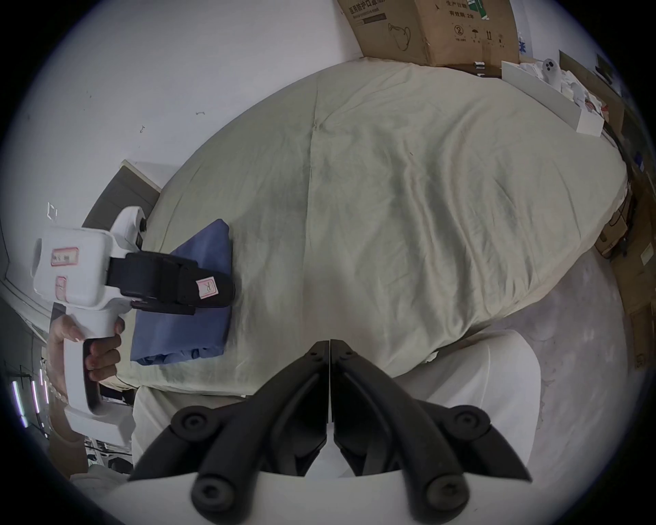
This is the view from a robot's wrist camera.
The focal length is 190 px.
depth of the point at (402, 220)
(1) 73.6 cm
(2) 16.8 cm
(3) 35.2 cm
(2)
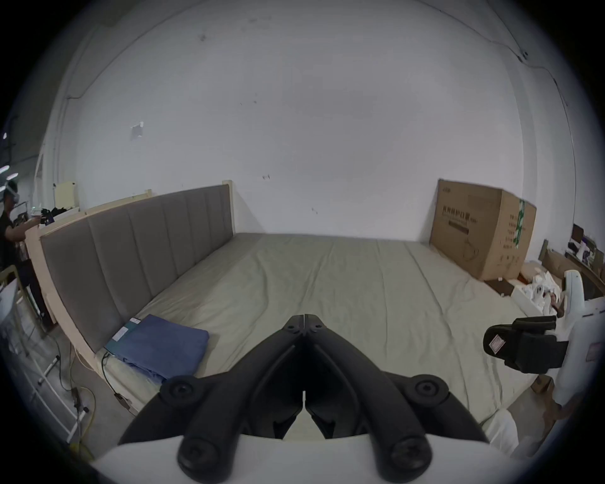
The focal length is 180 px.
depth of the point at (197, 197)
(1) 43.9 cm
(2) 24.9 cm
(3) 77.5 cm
(3)
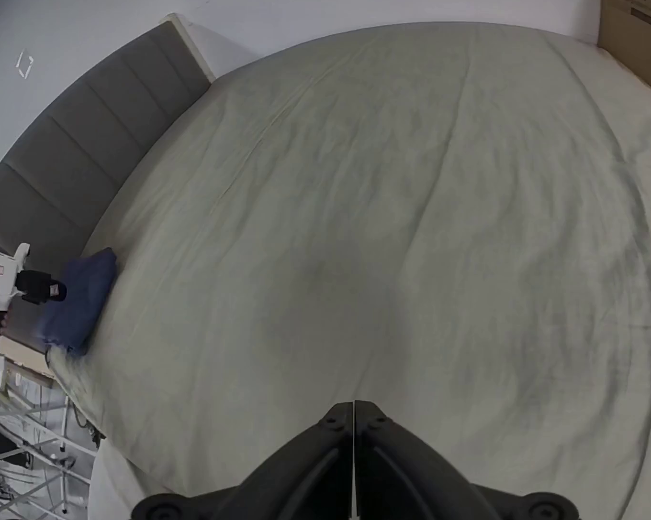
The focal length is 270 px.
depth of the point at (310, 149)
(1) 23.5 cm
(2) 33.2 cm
(2)
